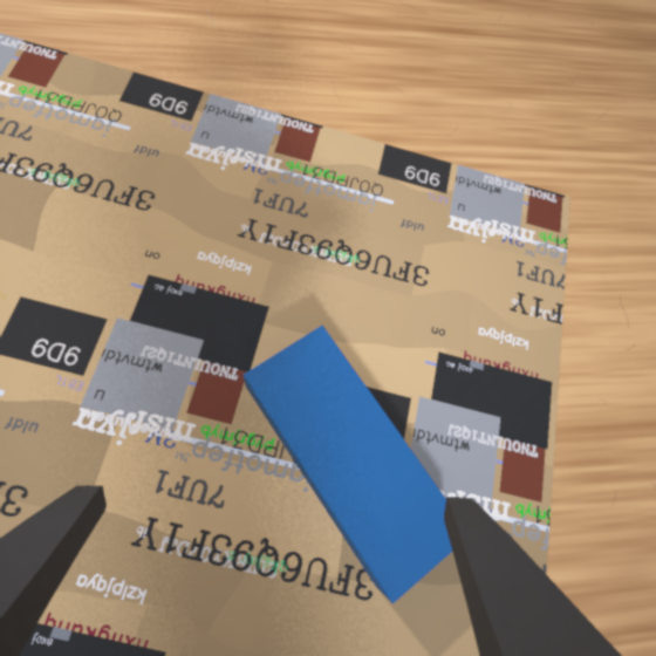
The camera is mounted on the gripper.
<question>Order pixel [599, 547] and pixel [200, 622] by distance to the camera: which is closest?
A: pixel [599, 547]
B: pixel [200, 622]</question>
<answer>B</answer>
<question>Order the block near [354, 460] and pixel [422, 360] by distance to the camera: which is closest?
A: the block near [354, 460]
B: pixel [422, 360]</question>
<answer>A</answer>
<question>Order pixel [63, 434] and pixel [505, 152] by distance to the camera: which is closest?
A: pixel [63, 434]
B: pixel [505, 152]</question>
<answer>A</answer>
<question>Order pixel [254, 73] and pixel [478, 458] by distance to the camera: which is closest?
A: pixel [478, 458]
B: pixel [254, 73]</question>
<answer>A</answer>
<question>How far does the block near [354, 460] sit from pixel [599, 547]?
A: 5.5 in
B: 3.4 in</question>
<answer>A</answer>
